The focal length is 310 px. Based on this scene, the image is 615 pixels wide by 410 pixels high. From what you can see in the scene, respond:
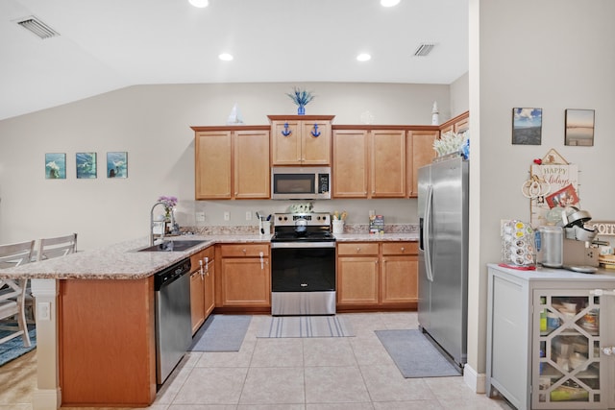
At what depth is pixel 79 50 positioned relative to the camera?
3391 mm

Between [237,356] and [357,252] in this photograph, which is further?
[357,252]

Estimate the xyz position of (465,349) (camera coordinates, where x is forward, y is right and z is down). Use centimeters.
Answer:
(240, 121, 110)

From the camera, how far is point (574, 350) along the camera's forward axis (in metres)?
1.88

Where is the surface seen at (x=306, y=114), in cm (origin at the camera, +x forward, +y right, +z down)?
(419, -2, -121)

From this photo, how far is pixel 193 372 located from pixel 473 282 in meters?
2.23

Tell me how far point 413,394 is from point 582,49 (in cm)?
266

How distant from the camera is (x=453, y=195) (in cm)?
247

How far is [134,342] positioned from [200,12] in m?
2.71

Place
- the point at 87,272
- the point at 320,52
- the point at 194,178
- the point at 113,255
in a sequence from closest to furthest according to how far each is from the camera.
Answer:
1. the point at 87,272
2. the point at 113,255
3. the point at 320,52
4. the point at 194,178

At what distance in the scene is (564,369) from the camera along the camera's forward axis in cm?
185

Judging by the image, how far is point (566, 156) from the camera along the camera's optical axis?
2.17 m

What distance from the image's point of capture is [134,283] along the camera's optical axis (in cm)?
205

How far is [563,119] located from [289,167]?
2.72 meters

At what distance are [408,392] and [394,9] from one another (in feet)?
10.1

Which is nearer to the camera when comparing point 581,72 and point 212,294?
point 581,72

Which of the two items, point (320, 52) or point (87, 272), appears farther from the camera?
point (320, 52)

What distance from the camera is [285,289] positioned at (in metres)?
3.66

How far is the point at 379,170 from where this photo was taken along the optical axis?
13.4 ft

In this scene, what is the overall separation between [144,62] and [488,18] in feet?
11.6

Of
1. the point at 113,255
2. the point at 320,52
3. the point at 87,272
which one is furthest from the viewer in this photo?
the point at 320,52

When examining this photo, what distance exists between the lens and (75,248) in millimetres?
3596

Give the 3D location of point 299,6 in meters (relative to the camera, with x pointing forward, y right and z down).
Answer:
(2.71, -0.07, -1.72)
